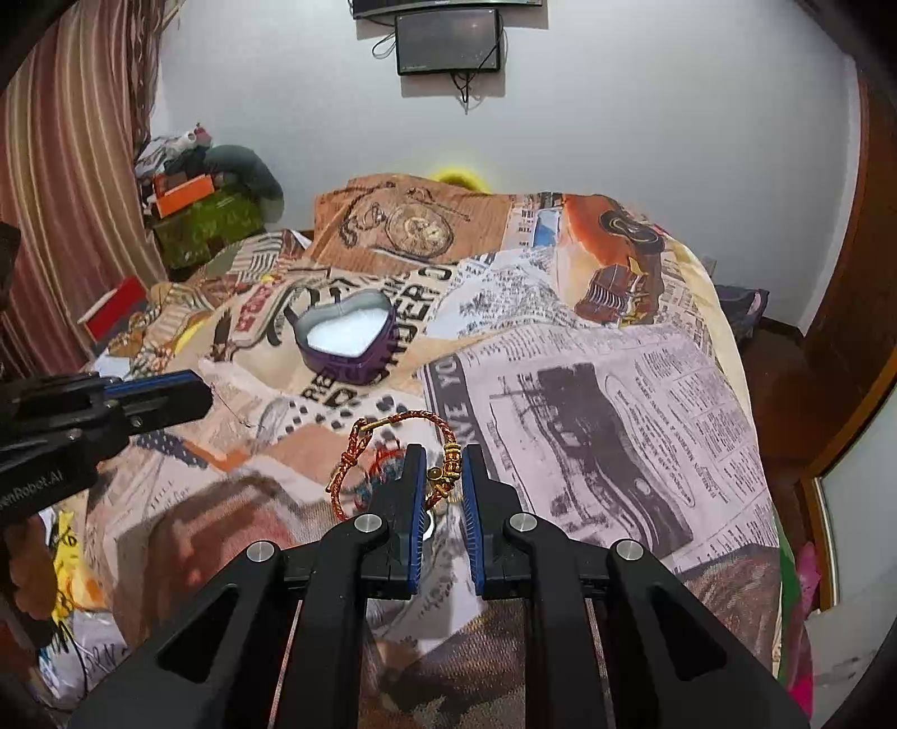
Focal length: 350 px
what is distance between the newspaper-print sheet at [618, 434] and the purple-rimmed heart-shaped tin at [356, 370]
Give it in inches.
Around 8.6in.
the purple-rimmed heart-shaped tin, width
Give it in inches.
Around 3.6in.
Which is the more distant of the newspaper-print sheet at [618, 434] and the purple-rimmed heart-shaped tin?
The purple-rimmed heart-shaped tin.
